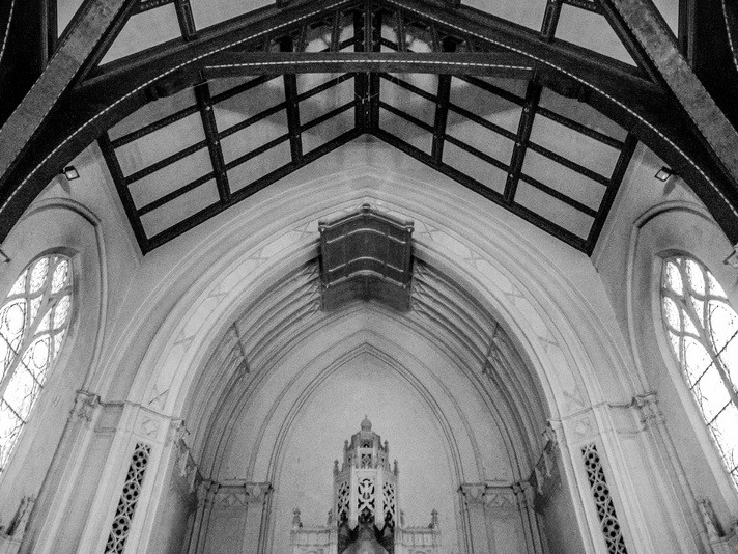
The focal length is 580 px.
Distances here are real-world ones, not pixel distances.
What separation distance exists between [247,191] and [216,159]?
5.02 ft

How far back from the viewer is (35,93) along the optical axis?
29.0 ft

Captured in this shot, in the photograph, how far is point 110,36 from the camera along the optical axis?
31.0 ft

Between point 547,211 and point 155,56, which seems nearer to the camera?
point 155,56

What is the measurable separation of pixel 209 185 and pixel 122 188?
6.96ft

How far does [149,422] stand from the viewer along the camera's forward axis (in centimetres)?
1160

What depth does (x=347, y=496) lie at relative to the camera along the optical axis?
12.7 meters

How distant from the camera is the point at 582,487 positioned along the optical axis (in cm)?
1114

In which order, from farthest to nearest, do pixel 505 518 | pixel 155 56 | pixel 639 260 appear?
pixel 505 518 → pixel 639 260 → pixel 155 56

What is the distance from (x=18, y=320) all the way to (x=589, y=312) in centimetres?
1178

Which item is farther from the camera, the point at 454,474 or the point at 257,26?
the point at 454,474

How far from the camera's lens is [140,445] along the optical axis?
11.3 metres

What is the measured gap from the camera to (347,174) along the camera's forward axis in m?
15.6

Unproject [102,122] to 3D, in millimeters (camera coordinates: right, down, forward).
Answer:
(-4525, -2607, 9750)

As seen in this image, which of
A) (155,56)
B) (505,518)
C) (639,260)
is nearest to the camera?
(155,56)

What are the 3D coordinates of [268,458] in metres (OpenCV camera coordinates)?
(-2.74, 4.94, 15.75)

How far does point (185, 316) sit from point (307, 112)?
5.82m

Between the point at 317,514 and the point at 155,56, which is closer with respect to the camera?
the point at 155,56

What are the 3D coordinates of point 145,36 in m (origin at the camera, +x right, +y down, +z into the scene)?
(-4.04, -4.34, 10.42)

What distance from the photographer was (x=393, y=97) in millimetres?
14955

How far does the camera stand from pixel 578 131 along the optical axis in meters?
12.2

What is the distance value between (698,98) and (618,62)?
180 cm

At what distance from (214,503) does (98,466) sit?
449cm
